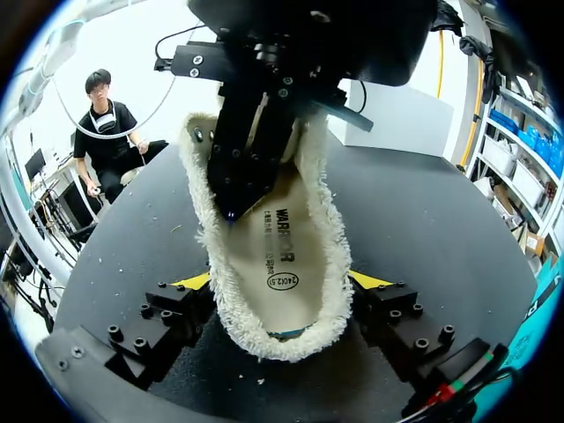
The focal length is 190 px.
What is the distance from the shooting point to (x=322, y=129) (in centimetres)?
10.5

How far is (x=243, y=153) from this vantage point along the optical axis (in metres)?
0.105

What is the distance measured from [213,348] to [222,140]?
12.5cm

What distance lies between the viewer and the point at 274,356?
0.191 ft

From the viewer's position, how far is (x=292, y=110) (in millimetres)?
89

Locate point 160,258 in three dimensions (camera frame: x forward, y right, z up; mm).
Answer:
(132, -105, -43)

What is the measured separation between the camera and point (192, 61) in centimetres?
6.4

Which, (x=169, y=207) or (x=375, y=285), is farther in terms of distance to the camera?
(x=169, y=207)

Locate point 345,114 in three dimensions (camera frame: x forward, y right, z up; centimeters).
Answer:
(9.8, 3.8, 5.7)

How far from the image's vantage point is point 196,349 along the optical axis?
0.081 meters

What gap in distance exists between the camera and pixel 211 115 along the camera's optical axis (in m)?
0.110

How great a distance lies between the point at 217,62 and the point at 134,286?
16.8 cm

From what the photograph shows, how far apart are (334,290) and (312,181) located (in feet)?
0.201

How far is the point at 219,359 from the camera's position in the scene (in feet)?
0.258

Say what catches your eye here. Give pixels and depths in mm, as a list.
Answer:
- shoe (273,256): 113 mm

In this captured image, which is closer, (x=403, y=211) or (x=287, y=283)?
(x=287, y=283)

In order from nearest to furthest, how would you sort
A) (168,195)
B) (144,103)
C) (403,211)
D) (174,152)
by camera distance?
(403,211) < (168,195) < (174,152) < (144,103)

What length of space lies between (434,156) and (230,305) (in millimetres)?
483
